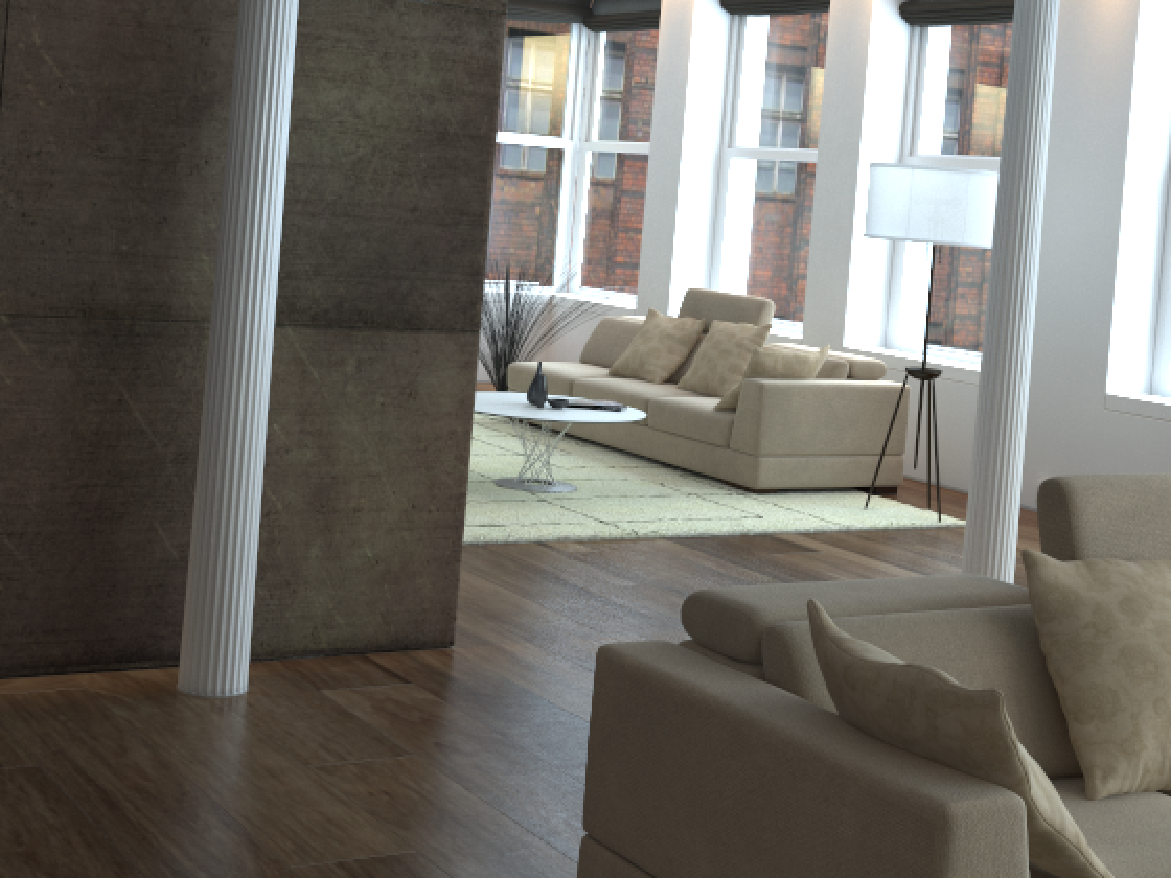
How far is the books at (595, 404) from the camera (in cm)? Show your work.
Opposite edges: (548, 402), (633, 408)
Physical size ≈ 42.4 cm
Apparent size = √((633 - 548)² + (408 - 402)²) = 85 px
Focal length ≈ 1850 px
Depth = focal length × physical size / apparent size = 1850 × 42.4 / 85 = 922.8 cm
